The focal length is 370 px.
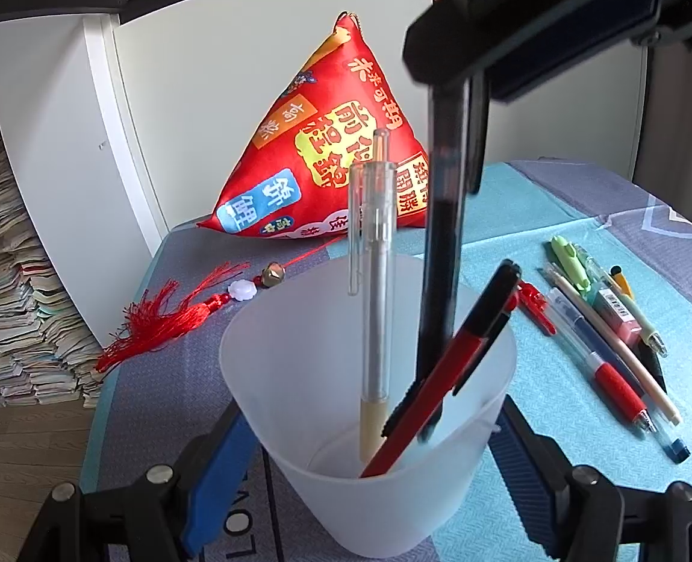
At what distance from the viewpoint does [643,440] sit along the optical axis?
4.99 inches

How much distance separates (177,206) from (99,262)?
183 millimetres

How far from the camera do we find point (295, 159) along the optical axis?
0.237 m

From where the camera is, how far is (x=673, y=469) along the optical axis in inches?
4.23

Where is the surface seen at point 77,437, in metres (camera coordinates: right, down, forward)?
(-0.759, 0.411, 0.758)

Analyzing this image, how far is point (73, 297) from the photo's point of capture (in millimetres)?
598

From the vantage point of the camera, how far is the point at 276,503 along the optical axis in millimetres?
139

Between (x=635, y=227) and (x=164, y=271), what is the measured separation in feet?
1.492

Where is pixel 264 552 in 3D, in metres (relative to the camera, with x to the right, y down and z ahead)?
(-0.037, 0.111, 0.120)

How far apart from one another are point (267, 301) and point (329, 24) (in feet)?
1.783

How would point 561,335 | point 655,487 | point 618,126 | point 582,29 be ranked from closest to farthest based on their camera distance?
point 582,29 → point 655,487 → point 561,335 → point 618,126

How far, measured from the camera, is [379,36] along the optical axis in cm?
49.1

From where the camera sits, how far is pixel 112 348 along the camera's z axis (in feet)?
0.767

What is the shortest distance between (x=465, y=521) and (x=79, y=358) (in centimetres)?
99.8

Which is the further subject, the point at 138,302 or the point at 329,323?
the point at 138,302

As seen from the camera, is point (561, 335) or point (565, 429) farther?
point (561, 335)

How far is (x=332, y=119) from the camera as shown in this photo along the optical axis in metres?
0.242

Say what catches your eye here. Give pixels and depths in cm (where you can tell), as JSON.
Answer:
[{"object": "blue-and-grey patterned cloth", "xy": [476, 553], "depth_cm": 10.9}, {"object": "red pen", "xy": [435, 386], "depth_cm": 8.7}, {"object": "frosted plastic cup", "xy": [311, 382], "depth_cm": 12.8}, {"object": "clear pen", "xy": [375, 284]}, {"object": "black pen", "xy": [444, 247], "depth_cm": 8.1}, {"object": "red pyramid-shaped cushion", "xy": [338, 151], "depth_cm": 24.5}]
